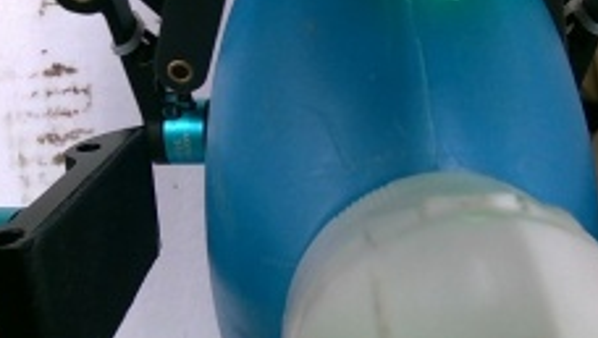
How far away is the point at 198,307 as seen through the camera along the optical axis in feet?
0.998

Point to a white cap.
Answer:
(476, 336)

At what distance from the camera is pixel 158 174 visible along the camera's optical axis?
0.975 ft

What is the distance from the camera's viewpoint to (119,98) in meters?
0.292

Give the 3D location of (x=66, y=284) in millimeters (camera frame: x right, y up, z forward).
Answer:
(-31, -15, 77)

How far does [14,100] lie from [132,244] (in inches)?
9.10

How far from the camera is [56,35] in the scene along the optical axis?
28.9cm

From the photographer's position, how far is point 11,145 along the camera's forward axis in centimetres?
29.5

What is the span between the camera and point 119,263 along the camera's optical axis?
0.093 metres

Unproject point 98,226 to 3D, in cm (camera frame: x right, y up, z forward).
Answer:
(-3.0, -0.9, 8.6)

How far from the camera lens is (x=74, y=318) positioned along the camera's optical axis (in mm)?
79

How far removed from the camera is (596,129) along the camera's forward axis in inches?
19.16

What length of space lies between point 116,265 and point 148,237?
0.016 m
